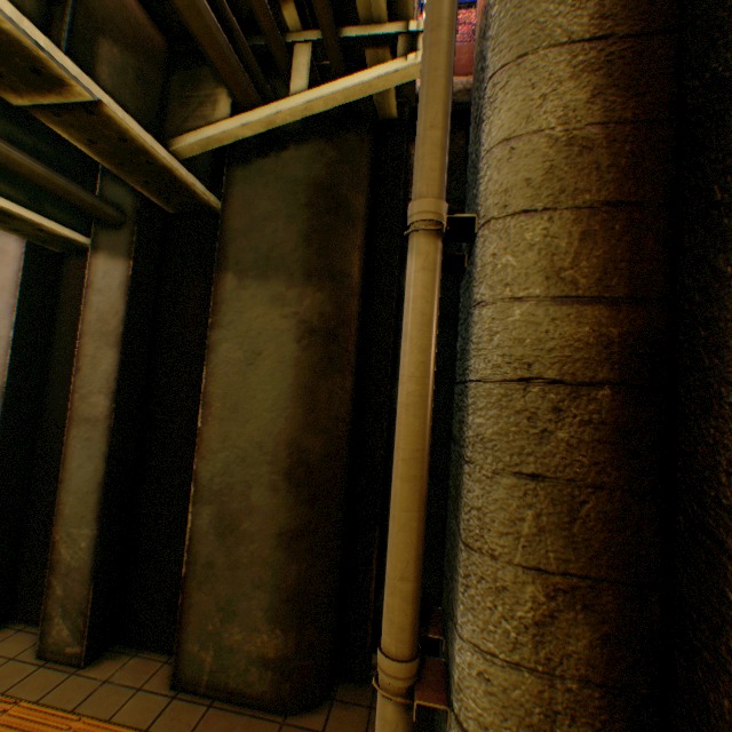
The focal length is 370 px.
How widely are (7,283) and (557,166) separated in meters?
5.29

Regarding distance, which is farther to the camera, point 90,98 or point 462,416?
point 90,98

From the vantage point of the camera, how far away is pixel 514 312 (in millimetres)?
1706

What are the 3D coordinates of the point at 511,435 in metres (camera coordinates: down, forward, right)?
(0.31, 1.66, 0.66)

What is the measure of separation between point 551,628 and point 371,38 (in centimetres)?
407

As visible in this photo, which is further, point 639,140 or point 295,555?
point 295,555

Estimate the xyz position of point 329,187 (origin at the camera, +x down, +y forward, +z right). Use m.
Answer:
(-1.69, 3.45, -0.34)

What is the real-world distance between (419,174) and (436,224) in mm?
329

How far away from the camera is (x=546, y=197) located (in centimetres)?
169

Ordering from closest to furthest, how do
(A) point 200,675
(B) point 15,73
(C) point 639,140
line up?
(C) point 639,140 → (B) point 15,73 → (A) point 200,675

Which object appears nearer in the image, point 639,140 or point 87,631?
point 639,140

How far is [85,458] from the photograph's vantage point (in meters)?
3.63

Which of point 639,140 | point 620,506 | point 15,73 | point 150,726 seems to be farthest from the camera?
point 150,726

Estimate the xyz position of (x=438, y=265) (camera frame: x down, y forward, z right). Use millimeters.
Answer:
(-577, 2109, 419)

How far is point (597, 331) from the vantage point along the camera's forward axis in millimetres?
1595

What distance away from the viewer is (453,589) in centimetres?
201

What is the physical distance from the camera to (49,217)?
145 inches

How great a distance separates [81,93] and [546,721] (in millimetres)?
4238

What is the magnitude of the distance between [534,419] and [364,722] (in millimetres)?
3246

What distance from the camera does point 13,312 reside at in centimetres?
393

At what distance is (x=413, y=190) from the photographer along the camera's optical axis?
2184 millimetres

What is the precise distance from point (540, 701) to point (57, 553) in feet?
14.1

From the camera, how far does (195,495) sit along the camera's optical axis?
3412 mm
